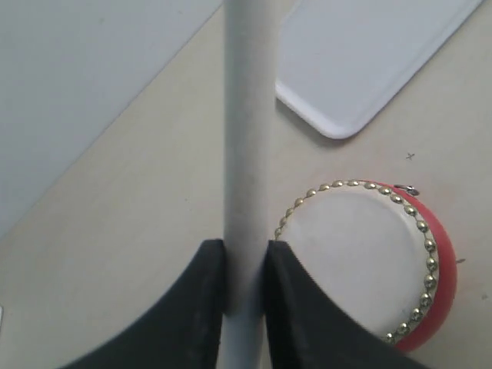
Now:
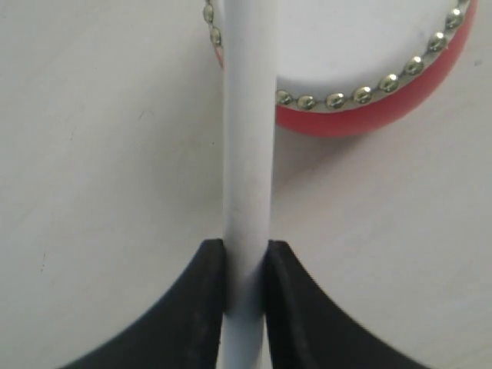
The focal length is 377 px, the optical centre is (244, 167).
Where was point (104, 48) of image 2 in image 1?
hidden
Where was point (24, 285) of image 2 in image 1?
out of view
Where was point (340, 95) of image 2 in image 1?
hidden
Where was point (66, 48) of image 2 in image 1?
[180, 256]
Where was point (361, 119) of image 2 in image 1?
hidden
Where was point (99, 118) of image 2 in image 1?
hidden
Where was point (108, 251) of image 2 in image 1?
out of view
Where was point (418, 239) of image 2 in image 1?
out of view
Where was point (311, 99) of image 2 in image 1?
hidden
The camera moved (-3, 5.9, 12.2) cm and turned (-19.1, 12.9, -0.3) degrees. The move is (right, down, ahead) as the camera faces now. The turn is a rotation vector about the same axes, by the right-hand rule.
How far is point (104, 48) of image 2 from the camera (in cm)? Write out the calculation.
Same point in image 1: hidden, so can't triangulate
Estimated depth ≈ 33.0 cm
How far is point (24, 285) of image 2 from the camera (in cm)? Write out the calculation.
Same point in image 1: out of view, so can't triangulate
Estimated depth ≈ 35.4 cm
